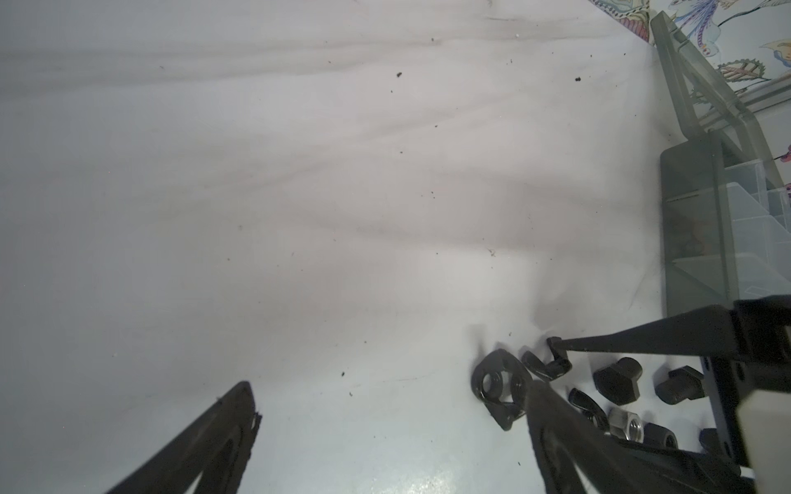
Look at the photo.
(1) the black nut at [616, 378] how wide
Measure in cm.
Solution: About 3.4 centimetres.
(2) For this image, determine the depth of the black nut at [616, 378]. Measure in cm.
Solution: About 20.4 centimetres.
